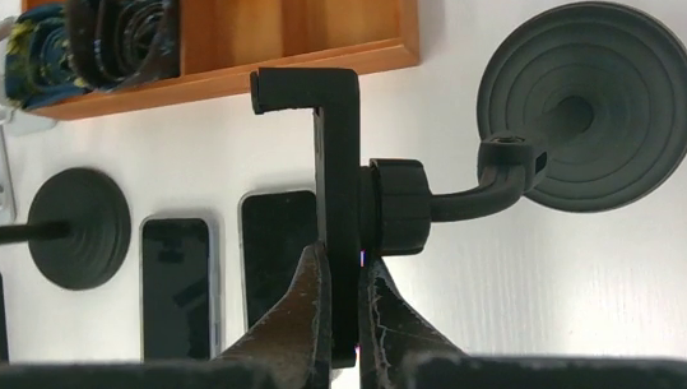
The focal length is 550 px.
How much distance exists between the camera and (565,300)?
1.175 feet

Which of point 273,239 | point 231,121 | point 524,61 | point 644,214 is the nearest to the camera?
point 524,61

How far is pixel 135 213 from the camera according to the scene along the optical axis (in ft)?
1.612

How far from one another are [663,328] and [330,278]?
0.304 meters

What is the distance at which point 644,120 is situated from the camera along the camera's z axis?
0.275 m

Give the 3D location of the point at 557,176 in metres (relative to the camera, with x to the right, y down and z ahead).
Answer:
(0.116, -0.010, 0.295)

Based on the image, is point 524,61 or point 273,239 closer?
point 524,61

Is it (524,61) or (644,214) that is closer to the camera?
(524,61)

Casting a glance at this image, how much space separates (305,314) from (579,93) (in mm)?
242

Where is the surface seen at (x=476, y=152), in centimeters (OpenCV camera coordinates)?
(9.3, -2.9, 38.4)

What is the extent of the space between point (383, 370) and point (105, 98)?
0.443m

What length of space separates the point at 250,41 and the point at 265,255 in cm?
17.4

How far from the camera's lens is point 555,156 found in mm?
294

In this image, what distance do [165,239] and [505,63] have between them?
1.023ft

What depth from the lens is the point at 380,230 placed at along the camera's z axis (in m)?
0.131

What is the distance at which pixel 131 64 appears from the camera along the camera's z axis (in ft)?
1.481

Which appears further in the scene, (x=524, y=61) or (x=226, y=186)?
(x=226, y=186)

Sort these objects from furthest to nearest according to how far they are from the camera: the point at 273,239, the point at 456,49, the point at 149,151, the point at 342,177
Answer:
the point at 149,151
the point at 273,239
the point at 456,49
the point at 342,177

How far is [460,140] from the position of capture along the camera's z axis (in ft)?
1.276

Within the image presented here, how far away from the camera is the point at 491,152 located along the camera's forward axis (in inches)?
6.49

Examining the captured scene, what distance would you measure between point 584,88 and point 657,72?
3.4 centimetres

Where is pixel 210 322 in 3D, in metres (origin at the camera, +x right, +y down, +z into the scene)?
(-0.108, 0.104, 0.449)

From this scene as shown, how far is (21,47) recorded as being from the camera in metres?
0.475
